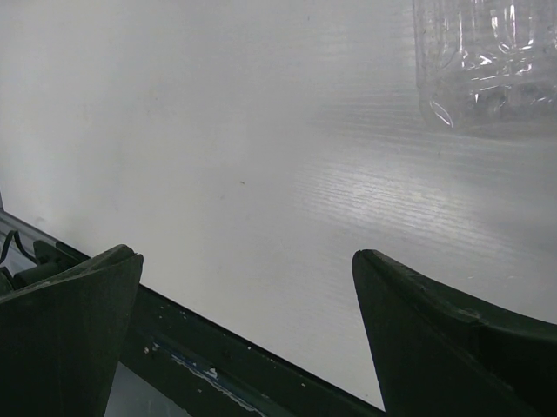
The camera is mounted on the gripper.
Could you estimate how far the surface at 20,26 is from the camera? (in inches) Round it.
Somewhere near 18in.

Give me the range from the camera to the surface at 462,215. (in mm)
Somewhere near 210mm.

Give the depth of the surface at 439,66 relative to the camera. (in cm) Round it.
Looks like 20cm.

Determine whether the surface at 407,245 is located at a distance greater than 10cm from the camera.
yes

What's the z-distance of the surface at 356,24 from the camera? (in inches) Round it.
Roughly 9in from the viewpoint.

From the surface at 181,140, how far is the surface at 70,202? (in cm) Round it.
25cm or so.

